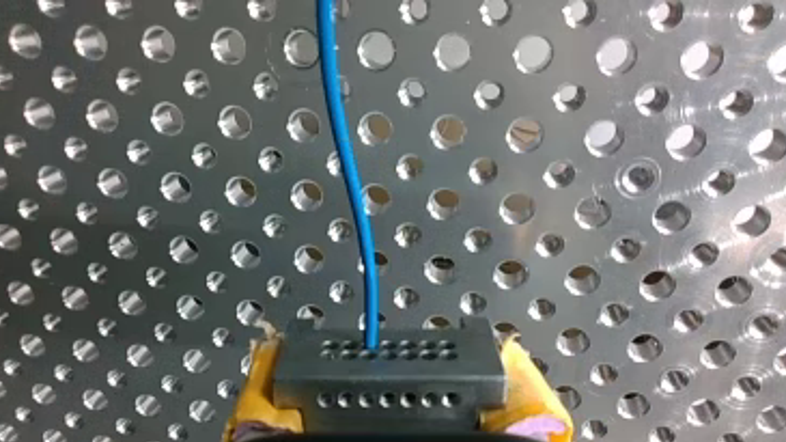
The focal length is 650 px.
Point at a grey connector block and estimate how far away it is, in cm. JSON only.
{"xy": [414, 387], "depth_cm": 11.6}
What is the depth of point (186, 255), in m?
0.206
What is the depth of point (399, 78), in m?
0.172
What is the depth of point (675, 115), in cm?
16.5
